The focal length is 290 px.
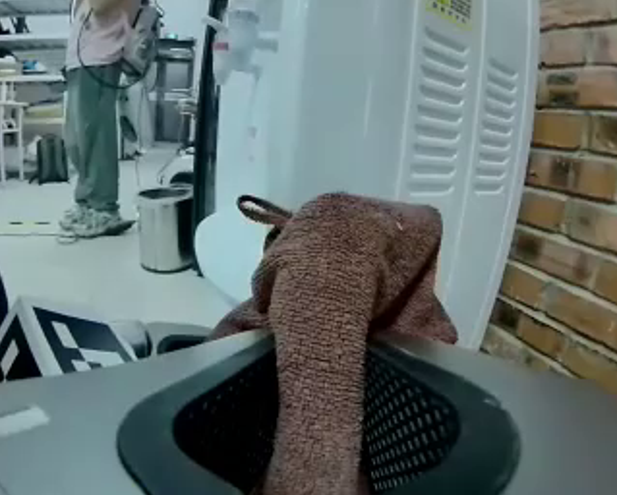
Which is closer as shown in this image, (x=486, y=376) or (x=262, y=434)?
(x=486, y=376)

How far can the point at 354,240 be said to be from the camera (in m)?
0.10

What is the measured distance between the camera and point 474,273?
0.28 meters

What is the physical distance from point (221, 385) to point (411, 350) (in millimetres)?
54

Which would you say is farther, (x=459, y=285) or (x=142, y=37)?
(x=142, y=37)

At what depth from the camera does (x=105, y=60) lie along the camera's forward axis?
102.1 cm

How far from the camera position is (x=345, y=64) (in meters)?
0.14

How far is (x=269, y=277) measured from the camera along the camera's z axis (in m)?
0.10

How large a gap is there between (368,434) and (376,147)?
0.15 m

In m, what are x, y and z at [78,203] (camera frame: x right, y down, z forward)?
(-1.241, -0.180, 1.341)

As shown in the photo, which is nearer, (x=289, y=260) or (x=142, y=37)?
(x=289, y=260)

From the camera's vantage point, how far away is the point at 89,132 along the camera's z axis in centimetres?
113.3

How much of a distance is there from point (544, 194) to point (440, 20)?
339 millimetres

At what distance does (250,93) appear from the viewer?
0.34 m

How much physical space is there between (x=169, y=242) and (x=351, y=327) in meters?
1.16

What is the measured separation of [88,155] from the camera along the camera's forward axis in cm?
118.3

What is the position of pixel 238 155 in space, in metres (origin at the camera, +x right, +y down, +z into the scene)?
(-0.096, -0.123, 0.377)

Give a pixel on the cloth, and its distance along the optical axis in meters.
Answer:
(347,277), 0.091 meters
